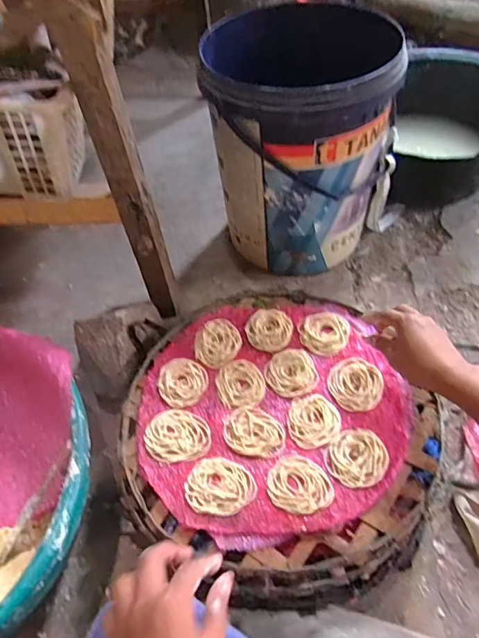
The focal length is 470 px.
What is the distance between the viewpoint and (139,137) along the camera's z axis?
1235 mm

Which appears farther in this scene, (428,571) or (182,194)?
(182,194)

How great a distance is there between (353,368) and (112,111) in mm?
451

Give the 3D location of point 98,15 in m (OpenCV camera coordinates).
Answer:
(-0.146, -0.313, 0.486)

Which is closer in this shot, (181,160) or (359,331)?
(359,331)

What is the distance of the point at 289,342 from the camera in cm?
68.6

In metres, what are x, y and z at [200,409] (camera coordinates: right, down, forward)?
(-0.051, 0.121, 0.629)

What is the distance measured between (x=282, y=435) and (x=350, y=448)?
84 millimetres

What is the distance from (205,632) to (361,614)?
28.3cm

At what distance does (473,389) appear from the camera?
18.40 inches

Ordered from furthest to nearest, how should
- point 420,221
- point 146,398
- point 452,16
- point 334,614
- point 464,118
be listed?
point 452,16
point 464,118
point 420,221
point 146,398
point 334,614

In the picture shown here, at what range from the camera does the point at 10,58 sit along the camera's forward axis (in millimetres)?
708

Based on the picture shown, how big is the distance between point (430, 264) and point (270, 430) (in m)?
0.539

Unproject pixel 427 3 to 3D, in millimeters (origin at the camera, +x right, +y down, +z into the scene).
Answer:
(562, -943, 1404)

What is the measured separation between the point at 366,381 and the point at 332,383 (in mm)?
44

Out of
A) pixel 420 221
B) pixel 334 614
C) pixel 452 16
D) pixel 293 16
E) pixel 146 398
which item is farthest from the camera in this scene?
pixel 452 16

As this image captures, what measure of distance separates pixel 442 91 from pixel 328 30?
55.1 centimetres

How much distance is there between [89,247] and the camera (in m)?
1.018

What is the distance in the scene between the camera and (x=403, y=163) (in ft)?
3.152

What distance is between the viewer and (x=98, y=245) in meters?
1.019

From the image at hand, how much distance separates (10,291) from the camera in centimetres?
94.2

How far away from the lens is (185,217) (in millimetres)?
1045

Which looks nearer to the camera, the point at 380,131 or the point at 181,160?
the point at 380,131
